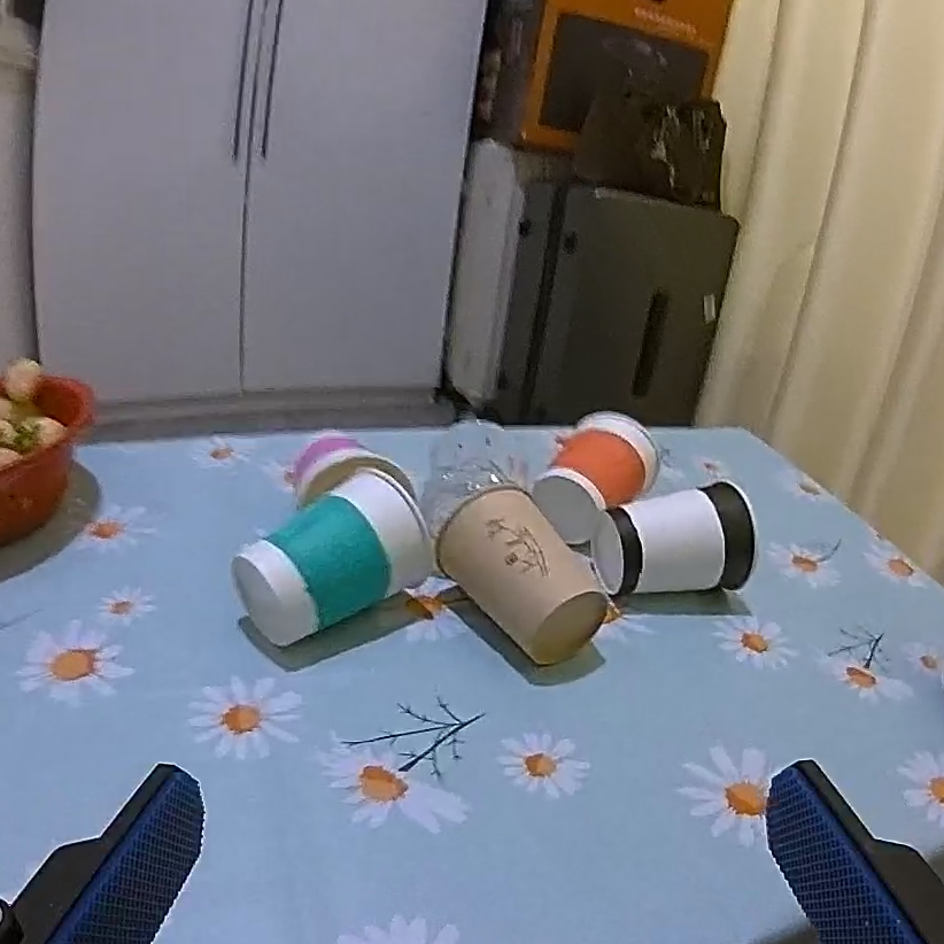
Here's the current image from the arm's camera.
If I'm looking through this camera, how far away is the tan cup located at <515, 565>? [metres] 0.372 m
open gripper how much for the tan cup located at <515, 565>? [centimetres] 5.8 cm
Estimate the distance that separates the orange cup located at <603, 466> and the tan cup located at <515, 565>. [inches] 5.8 in
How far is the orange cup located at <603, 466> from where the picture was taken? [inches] 19.0 in
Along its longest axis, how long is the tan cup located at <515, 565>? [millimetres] 102 mm
